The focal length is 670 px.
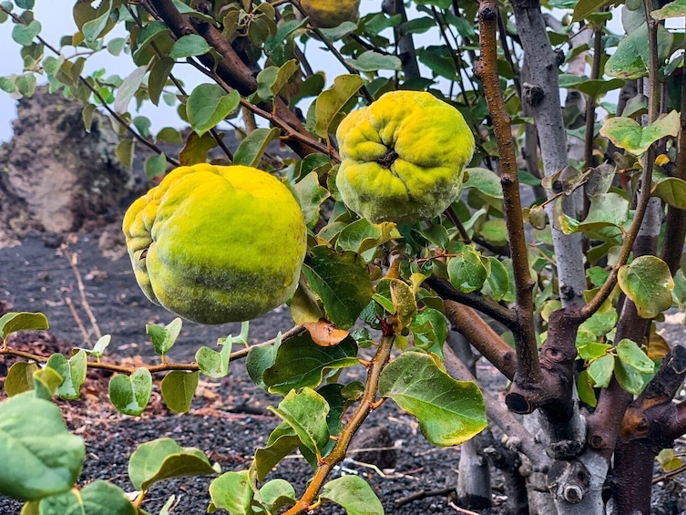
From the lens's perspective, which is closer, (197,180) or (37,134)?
(197,180)

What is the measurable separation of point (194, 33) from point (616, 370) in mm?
660

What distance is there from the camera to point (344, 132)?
1.94ft

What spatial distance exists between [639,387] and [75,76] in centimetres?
93

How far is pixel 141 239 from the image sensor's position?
0.55 m

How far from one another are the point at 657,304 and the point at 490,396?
541mm

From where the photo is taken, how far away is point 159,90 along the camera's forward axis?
0.86m

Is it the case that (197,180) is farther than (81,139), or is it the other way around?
(81,139)

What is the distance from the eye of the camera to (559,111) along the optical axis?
0.87 m

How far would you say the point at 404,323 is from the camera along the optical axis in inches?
22.2

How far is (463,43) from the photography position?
121 cm

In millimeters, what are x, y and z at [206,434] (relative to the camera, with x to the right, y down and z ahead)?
(-389, 503, 1905)

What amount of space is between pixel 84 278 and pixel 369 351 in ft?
7.23

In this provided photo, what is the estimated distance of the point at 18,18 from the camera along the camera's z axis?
126 cm

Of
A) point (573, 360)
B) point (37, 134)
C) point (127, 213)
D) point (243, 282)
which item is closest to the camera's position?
point (243, 282)

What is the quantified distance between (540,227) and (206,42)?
0.43 metres

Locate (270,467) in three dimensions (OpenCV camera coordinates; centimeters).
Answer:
(-5, 16, 50)

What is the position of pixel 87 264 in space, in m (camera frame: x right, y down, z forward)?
(-1.65, 0.05, 4.32)

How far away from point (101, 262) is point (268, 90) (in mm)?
3889

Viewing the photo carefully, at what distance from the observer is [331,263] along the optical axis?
1.93 feet

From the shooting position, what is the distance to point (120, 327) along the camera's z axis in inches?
135

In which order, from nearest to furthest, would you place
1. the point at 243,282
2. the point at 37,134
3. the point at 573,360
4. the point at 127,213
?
the point at 243,282 → the point at 127,213 → the point at 573,360 → the point at 37,134

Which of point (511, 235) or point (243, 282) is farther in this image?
point (511, 235)
